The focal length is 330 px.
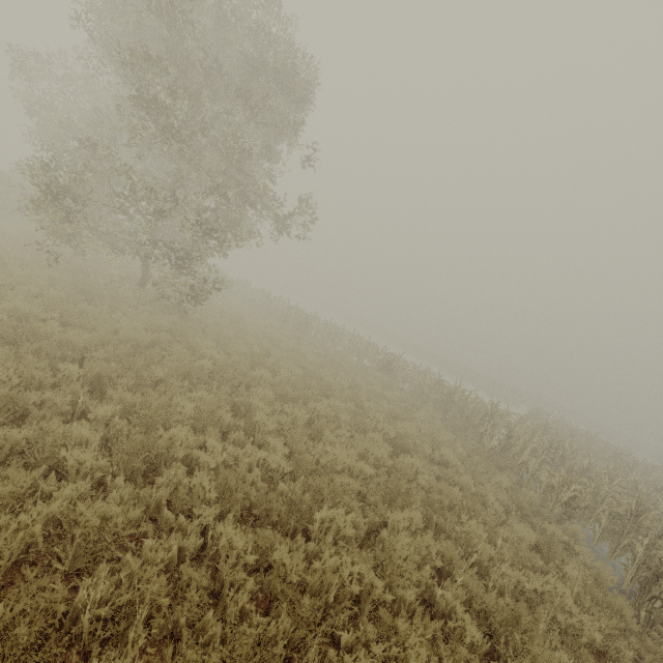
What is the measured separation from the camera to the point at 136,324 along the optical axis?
31.8 feet

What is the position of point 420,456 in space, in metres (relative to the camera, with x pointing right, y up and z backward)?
(2.47, -3.49, -9.26)

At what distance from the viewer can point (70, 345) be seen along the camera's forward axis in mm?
7086

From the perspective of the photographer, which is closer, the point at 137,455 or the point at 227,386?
the point at 137,455

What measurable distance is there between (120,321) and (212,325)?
4.60 m

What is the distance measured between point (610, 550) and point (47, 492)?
1245 centimetres

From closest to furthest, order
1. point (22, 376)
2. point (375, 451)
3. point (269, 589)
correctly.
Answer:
point (269, 589)
point (22, 376)
point (375, 451)

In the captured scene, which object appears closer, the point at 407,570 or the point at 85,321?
the point at 407,570

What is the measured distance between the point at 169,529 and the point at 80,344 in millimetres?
4971

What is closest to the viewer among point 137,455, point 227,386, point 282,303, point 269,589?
point 269,589

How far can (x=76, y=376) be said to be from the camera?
6.06 metres

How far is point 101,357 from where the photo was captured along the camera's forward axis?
7.09 m

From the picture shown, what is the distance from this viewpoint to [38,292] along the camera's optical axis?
10.0m

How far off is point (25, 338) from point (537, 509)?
1239 centimetres

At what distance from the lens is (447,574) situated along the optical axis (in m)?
5.43

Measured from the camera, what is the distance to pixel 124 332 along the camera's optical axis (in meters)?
8.25

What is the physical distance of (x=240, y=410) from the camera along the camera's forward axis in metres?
7.83

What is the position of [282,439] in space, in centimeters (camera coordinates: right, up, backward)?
(-104, -228, -699)

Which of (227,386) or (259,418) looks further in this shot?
(227,386)

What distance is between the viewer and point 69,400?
5484 mm

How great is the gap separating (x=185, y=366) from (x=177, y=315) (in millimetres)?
5333

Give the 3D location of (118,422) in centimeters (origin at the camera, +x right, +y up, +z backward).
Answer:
(-338, -144, -526)

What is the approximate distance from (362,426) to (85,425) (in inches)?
254
